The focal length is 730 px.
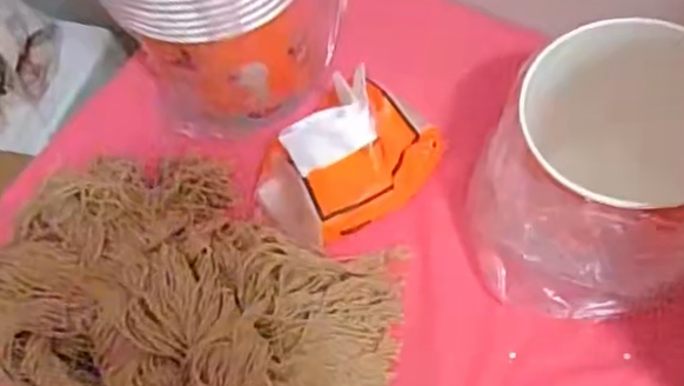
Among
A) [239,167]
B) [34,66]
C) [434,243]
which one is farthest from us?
[34,66]

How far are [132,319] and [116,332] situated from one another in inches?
0.64

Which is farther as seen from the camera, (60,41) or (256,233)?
(60,41)

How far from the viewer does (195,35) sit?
0.578 metres

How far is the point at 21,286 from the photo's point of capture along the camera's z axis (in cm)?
54.8

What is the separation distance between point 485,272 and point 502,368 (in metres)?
0.078

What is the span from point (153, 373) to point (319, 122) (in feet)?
0.724

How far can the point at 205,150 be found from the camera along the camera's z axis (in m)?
0.671

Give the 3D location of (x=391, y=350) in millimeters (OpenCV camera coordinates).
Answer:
(38, 121, 555)

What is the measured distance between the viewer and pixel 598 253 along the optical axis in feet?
1.597

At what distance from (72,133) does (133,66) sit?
0.107m

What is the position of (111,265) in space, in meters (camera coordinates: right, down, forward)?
(-0.162, 0.053, 0.544)

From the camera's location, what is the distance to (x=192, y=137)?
67.4 centimetres

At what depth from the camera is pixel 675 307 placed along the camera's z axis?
52.1cm

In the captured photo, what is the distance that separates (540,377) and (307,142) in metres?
0.256

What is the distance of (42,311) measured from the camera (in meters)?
0.542

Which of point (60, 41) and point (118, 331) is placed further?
point (60, 41)

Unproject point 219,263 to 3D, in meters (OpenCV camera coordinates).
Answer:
(-0.088, 0.052, 0.548)

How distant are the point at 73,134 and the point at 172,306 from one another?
11.43 inches

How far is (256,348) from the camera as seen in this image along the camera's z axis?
1.683ft

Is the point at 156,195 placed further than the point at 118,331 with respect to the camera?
Yes

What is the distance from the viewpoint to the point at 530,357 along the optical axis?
21.52 inches

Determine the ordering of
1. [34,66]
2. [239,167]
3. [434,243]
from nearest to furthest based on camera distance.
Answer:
[434,243], [239,167], [34,66]
